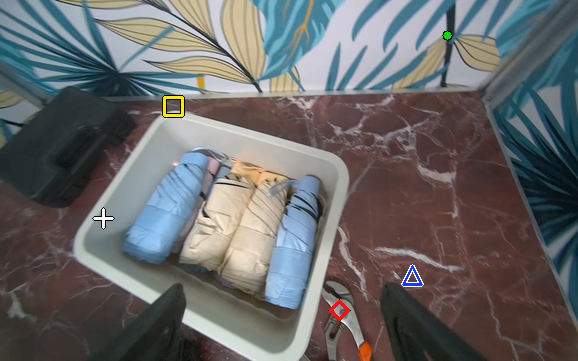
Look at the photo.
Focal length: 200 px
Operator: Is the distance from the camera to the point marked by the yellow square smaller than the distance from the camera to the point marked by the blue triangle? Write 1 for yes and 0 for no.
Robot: 0
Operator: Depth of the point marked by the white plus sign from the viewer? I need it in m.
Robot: 0.263
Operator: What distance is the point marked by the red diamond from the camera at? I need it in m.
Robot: 0.303
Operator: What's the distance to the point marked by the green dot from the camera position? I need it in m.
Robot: 0.387
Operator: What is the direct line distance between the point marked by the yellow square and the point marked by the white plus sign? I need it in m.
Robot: 0.342
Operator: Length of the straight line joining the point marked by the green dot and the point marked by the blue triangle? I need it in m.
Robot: 0.418
